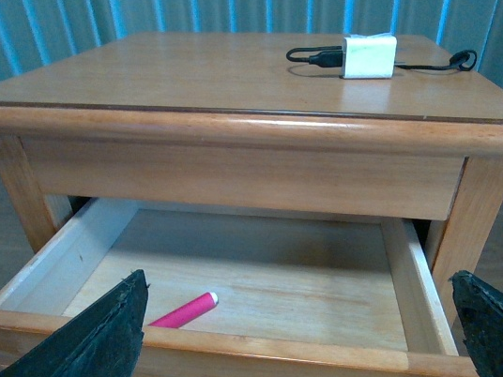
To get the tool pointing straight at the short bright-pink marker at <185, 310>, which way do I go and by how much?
8.7 cm to the left and 21.7 cm down should do it.

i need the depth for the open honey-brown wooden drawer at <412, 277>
Somewhere near 34.0 cm.

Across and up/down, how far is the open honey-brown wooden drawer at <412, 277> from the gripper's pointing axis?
In the end effector's frame, pointing the fingers straight at the open honey-brown wooden drawer at <412, 277> calls for a shift of 12.8 cm to the right and 16.4 cm down.

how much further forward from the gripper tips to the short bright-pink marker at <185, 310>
Still 19.1 cm.

